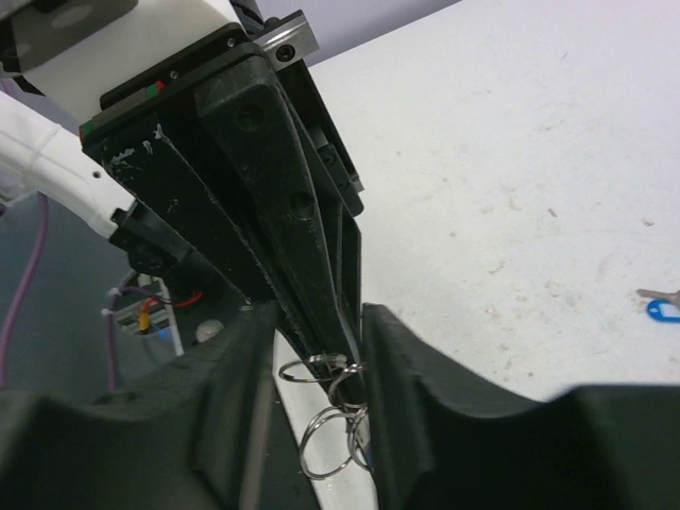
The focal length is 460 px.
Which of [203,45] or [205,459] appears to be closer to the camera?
[205,459]

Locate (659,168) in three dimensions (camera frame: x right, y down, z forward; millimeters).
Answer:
(354, -96, 517)

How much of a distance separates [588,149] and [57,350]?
660 mm

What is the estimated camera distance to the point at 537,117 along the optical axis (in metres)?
0.580

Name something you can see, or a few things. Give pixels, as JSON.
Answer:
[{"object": "keyring", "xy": [302, 451]}]

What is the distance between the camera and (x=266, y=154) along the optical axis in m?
0.134

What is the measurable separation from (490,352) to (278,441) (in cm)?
21.8

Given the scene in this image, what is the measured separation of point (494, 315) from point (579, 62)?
38.8 cm

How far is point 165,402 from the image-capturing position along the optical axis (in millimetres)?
68

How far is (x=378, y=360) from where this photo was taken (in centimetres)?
11.5

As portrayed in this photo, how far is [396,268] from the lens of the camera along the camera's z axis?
50.6 centimetres

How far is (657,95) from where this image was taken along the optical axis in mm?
569

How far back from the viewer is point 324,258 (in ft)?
0.503

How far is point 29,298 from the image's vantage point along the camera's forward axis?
0.564 meters

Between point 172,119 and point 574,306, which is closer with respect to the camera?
point 172,119

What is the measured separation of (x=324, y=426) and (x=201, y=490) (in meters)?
0.388

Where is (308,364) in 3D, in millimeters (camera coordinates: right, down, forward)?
(-11, 38, 161)
